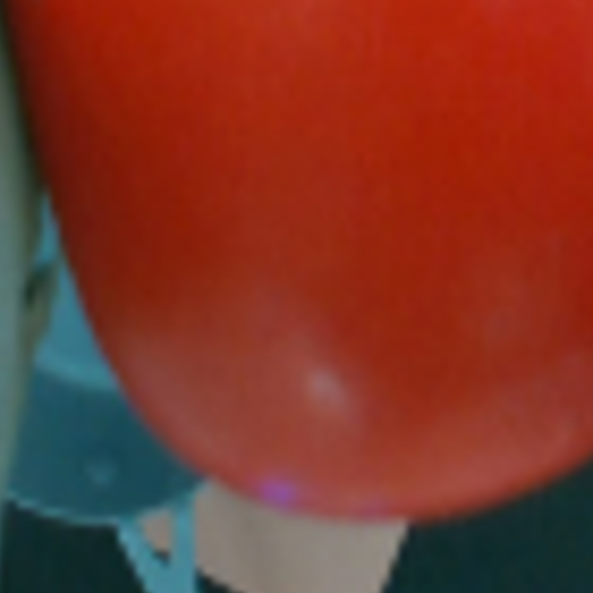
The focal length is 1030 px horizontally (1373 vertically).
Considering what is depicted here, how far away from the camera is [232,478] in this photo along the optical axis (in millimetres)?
83

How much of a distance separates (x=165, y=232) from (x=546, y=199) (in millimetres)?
27

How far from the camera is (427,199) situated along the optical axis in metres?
0.069

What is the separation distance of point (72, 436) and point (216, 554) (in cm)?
7.1

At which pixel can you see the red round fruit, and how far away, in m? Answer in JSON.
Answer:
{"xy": [393, 63], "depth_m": 0.065}

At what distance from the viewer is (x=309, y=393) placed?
0.249ft

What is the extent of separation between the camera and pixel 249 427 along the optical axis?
0.079 metres

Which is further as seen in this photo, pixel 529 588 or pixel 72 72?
pixel 529 588

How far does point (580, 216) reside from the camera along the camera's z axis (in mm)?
70

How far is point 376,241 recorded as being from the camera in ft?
0.230

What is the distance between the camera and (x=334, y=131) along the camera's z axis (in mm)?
67

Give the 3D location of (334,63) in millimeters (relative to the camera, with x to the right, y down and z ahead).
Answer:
(2, -11, 65)

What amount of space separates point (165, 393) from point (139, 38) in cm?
2.2

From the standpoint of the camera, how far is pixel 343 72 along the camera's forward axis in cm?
6.5

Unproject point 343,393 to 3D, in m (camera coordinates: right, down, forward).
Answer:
(0.003, 0.005, 0.075)
